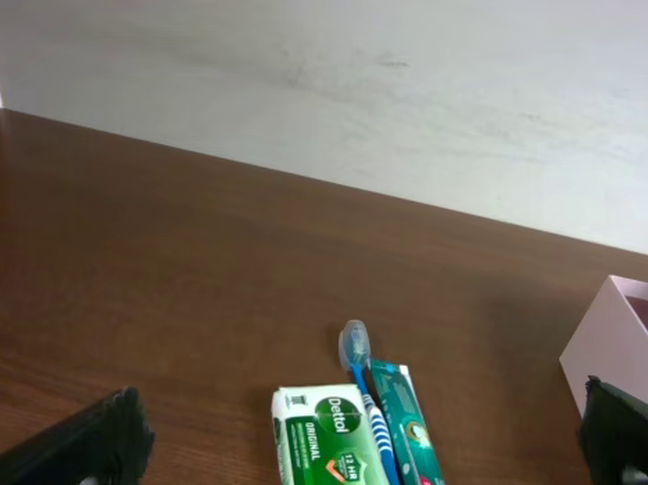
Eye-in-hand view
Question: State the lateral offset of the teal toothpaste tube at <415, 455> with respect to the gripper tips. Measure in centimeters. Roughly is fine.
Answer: 3 to the right

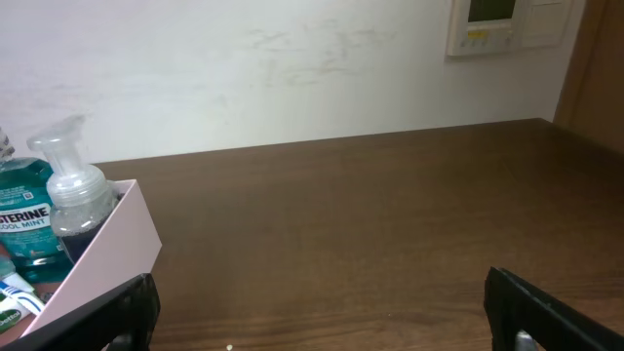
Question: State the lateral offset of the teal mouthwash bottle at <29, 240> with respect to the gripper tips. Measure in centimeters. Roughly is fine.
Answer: 27 to the left

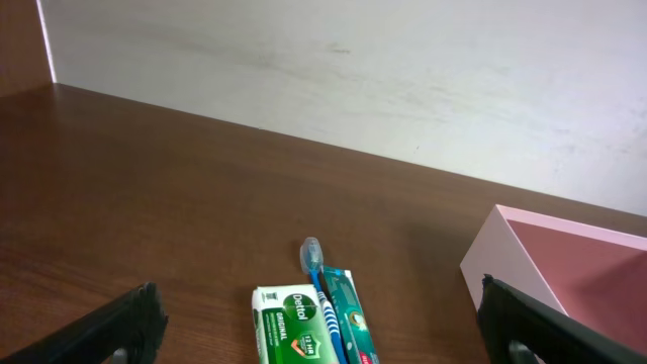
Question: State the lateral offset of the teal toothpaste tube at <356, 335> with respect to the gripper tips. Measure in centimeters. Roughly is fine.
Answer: 3 to the right

